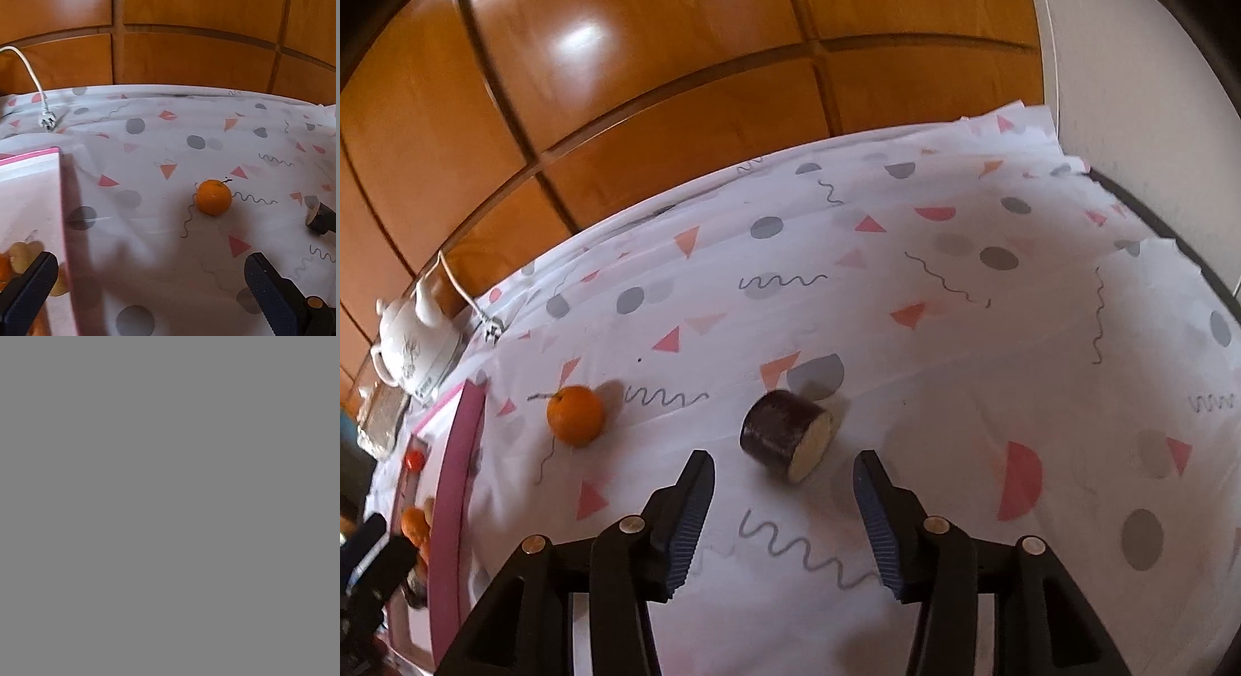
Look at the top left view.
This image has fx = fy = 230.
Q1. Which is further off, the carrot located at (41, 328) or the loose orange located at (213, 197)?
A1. loose orange

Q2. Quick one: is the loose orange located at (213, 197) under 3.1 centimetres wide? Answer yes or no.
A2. No

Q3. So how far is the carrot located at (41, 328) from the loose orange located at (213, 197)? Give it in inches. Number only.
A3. 8.3

